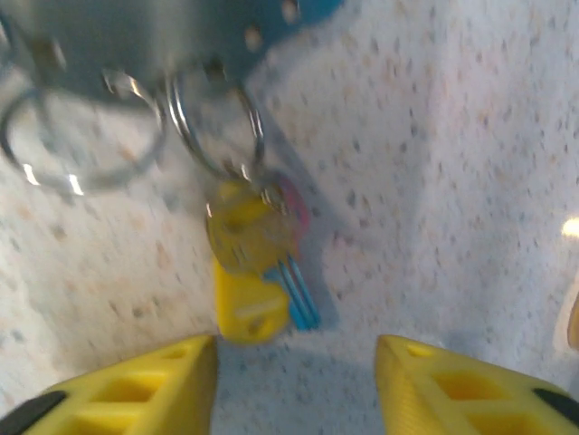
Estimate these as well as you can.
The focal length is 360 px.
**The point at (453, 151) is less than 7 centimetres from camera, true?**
no

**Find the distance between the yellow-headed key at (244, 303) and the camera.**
9.1 centimetres

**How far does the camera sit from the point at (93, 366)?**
8.0 centimetres

